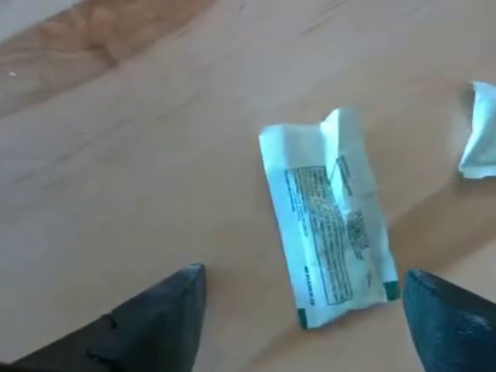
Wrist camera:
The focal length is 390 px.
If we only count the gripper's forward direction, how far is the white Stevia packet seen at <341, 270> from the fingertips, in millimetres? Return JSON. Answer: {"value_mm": 5}
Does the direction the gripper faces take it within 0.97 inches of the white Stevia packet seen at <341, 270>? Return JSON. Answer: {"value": true}
